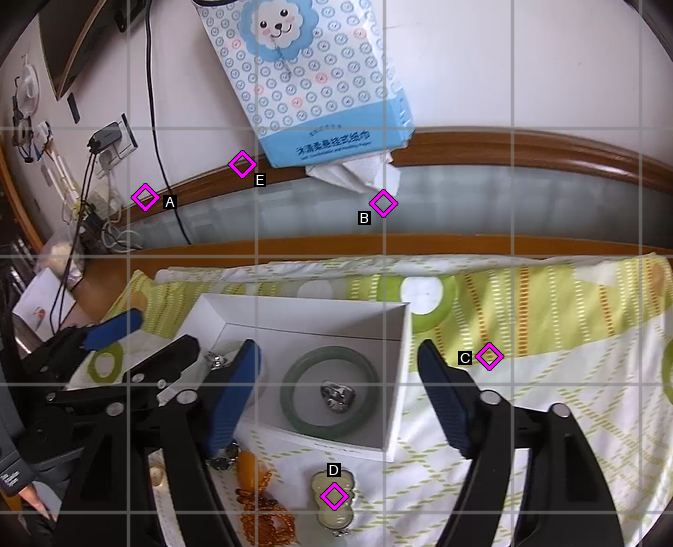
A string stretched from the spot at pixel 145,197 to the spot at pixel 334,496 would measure 0.63 m.
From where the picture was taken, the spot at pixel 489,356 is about 0.16 m away.
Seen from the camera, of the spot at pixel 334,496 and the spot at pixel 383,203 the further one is the spot at pixel 383,203.
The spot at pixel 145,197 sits 0.47 m from the camera.
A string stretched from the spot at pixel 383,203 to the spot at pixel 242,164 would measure 0.21 m.
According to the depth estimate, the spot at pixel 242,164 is 0.34 m from the camera.
